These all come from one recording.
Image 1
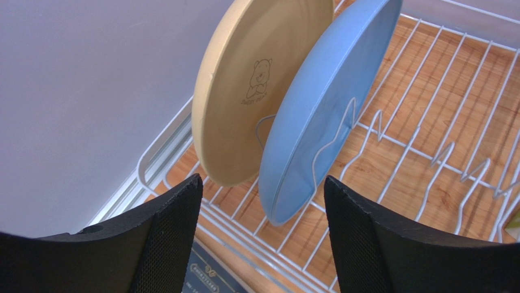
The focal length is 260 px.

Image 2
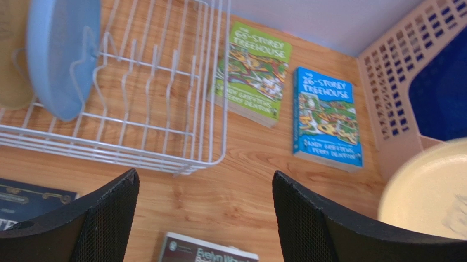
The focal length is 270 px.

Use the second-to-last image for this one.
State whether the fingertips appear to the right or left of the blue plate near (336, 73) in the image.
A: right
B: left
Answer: B
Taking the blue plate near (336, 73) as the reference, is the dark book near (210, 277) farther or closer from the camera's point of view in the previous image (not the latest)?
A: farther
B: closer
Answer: A
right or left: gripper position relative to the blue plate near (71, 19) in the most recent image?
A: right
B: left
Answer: A
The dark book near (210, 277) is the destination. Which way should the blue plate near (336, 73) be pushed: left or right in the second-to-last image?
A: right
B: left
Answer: B
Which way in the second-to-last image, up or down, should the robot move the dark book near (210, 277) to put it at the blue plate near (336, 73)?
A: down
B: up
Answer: B
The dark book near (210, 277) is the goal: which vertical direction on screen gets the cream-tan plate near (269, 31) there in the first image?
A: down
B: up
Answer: A
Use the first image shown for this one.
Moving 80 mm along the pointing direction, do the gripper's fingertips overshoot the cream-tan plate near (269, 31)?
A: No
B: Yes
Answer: A
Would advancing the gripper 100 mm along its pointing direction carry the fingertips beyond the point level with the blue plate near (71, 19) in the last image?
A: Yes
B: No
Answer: B
